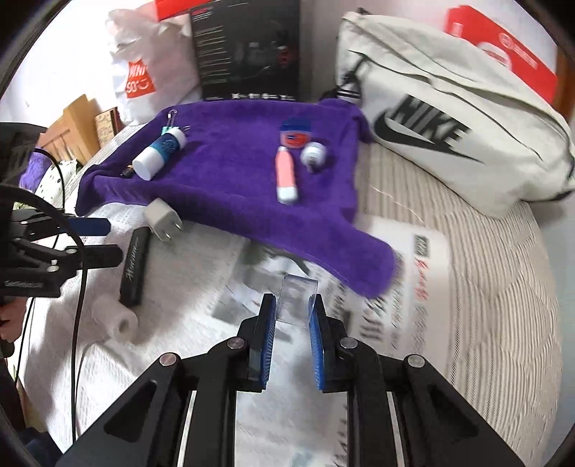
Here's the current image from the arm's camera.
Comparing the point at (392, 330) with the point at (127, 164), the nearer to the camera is the point at (392, 330).
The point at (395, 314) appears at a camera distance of 5.5 inches.
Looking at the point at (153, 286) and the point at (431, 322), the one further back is the point at (153, 286).
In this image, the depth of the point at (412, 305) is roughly 5.6 inches.
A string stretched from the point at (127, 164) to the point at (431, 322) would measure 16.2 inches.
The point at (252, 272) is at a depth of 6.5 inches.
